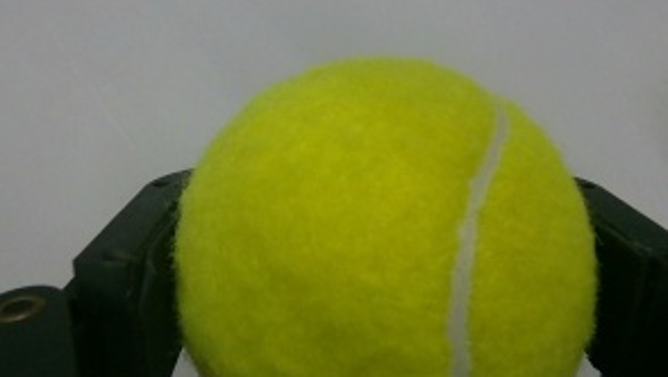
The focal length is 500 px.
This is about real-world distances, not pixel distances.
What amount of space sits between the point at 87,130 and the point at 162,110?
0.025m

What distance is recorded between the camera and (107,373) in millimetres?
70

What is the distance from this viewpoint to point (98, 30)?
0.556 feet

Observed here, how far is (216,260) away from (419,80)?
0.036 meters

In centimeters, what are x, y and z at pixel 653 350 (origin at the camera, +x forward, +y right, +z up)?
(7.2, 4.6, -2.3)

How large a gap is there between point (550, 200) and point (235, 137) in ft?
0.139

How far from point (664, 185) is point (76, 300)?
0.168 meters

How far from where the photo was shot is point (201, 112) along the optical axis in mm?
161

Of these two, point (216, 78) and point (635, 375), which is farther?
point (216, 78)

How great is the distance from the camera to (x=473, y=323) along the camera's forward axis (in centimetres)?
5.6

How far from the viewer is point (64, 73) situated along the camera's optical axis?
16.4 centimetres

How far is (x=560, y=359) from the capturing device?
0.062 metres

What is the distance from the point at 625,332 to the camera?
0.245 feet

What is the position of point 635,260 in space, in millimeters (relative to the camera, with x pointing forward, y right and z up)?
(73, 44, -10)

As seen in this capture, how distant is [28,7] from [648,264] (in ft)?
0.652

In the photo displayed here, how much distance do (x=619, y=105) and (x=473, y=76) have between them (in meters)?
0.050

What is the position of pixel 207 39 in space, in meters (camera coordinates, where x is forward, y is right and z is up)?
(0.169, -0.044, 0.052)

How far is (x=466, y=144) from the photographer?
0.203 feet

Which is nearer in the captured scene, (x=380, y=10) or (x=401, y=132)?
(x=401, y=132)

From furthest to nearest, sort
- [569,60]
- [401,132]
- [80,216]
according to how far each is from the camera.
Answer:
[569,60], [80,216], [401,132]

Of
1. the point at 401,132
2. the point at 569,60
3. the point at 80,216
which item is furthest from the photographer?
the point at 569,60

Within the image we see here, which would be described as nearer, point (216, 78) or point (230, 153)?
point (230, 153)

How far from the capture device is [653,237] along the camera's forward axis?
0.247 feet
